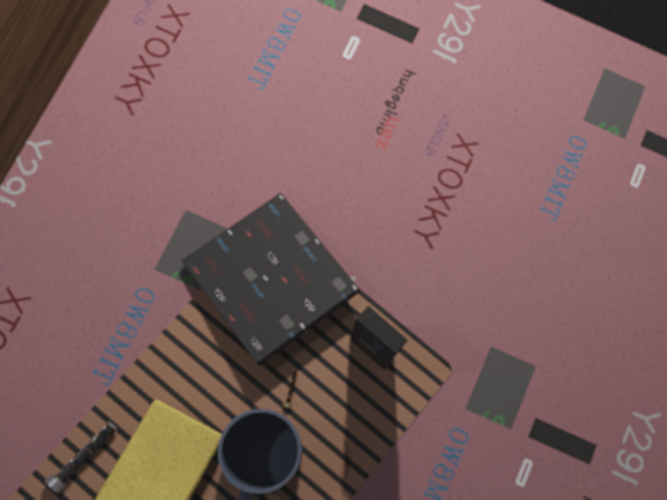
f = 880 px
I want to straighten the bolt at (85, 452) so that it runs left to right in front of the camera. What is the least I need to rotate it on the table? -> 46 deg
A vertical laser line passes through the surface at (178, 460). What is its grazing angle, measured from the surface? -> 90 deg
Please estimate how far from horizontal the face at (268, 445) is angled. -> 0 deg
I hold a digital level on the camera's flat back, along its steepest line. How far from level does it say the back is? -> 13 deg
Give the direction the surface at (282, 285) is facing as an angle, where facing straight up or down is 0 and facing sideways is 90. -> 11 deg
